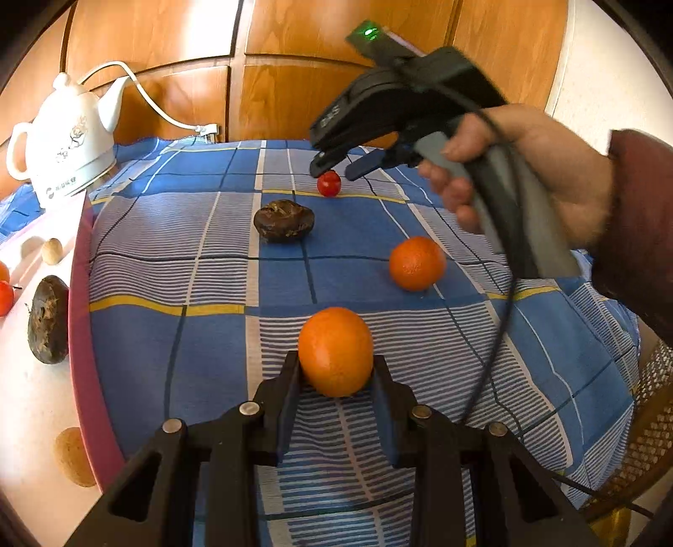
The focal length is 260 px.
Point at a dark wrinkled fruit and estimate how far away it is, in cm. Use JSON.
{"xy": [284, 221], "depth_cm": 17.8}
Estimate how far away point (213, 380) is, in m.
0.11
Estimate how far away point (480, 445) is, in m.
0.06
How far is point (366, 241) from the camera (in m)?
0.21
